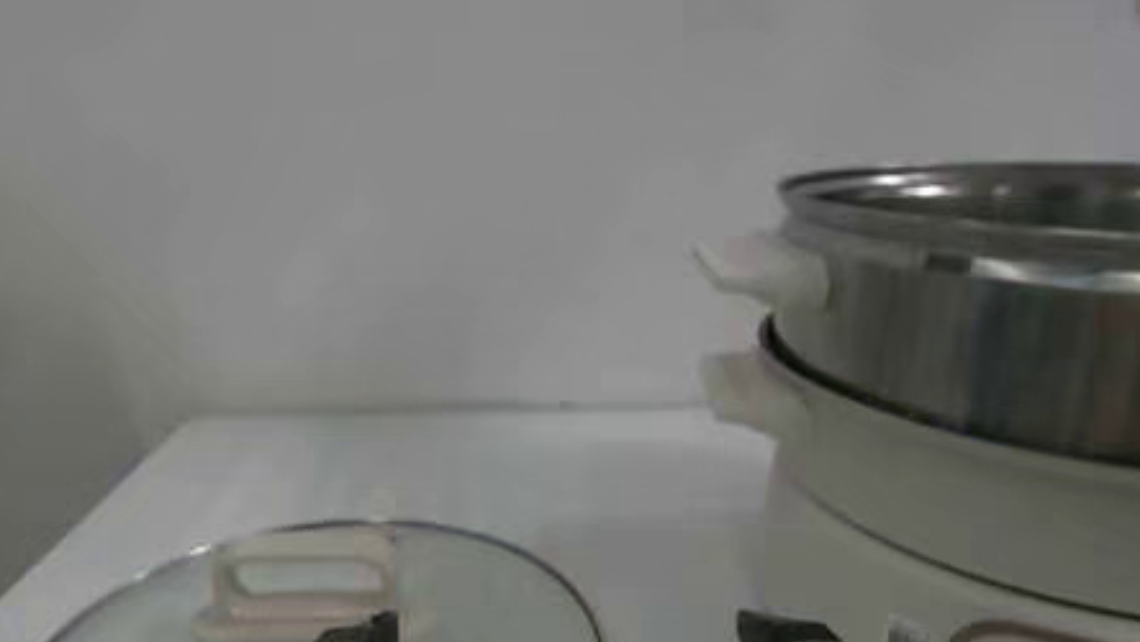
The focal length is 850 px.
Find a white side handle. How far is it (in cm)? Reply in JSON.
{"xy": [756, 265], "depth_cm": 34.8}
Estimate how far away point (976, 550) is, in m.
0.307
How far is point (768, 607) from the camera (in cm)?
43.6
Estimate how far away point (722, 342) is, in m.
0.729
